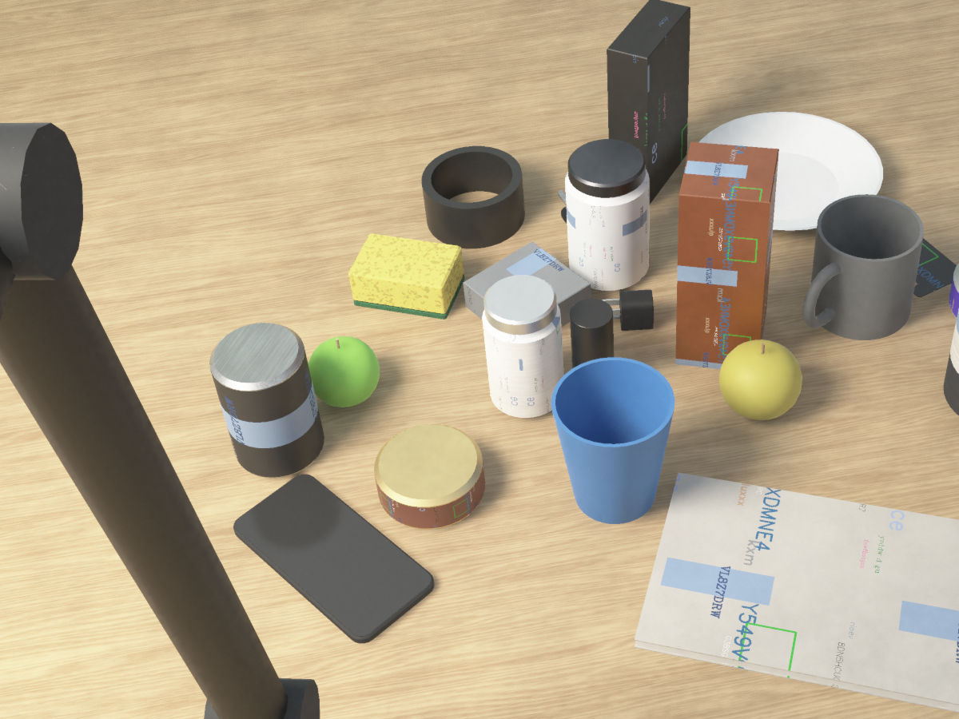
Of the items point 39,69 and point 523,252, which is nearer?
point 523,252

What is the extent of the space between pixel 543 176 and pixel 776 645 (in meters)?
0.576

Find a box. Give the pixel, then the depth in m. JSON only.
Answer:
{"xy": [723, 250], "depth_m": 1.163}

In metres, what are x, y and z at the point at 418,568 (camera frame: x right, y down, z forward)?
(-0.046, 0.157, 1.123)

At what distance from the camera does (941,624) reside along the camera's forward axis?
1051mm

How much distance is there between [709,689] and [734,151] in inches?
16.28

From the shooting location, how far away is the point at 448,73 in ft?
5.236

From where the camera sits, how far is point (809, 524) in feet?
3.679

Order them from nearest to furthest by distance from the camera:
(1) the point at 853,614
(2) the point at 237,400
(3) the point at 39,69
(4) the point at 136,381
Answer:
(1) the point at 853,614
(2) the point at 237,400
(4) the point at 136,381
(3) the point at 39,69

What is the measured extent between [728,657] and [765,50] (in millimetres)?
765

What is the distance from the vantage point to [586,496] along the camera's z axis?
3.713 ft

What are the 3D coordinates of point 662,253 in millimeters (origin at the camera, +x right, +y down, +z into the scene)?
(167, -97, 1365)

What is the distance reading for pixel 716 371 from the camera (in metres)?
1.254

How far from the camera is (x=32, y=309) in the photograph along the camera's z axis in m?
0.546

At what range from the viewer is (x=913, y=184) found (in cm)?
140.5

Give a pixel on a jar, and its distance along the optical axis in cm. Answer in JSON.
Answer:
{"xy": [523, 344], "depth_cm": 116.7}

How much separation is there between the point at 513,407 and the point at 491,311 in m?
0.095

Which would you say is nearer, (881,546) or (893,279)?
(881,546)

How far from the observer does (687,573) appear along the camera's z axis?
109.9 centimetres
